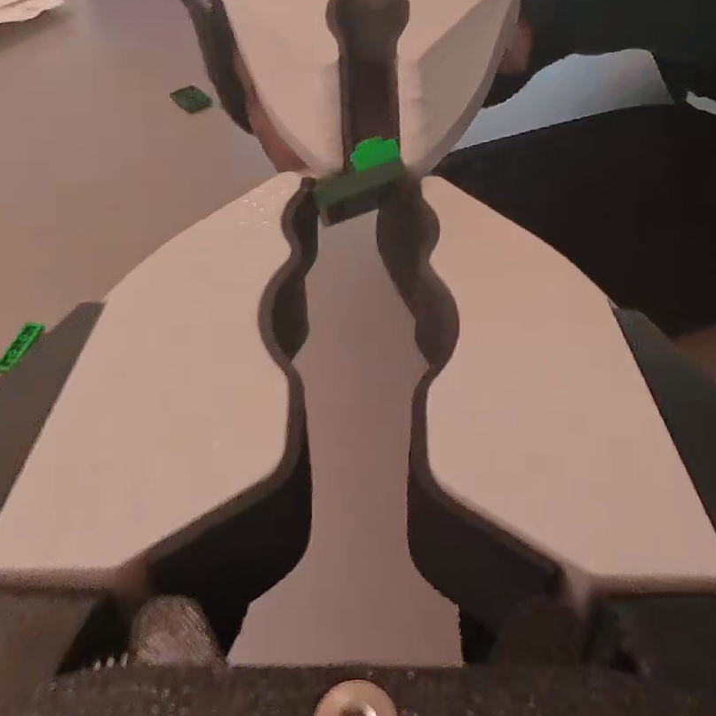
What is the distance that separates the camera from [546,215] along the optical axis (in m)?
0.28

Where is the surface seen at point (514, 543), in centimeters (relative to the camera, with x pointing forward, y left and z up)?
(6.9, -1.4, -1.6)

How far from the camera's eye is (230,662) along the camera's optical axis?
0.684ft

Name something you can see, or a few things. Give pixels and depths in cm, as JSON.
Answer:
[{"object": "grey table", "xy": [33, 122], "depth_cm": 41.1}, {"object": "bright green plate", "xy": [376, 149], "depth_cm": 12.3}, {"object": "small dark green brick", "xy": [345, 195], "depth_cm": 12.1}]

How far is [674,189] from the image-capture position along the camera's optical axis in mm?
289

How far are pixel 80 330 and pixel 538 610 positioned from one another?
61mm

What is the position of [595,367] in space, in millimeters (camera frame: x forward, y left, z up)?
(86, -28, 0)

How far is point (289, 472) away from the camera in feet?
0.24

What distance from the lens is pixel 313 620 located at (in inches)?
8.37

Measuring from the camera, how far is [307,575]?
22.1cm

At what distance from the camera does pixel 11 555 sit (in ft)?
0.22

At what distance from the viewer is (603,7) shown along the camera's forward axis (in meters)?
0.28
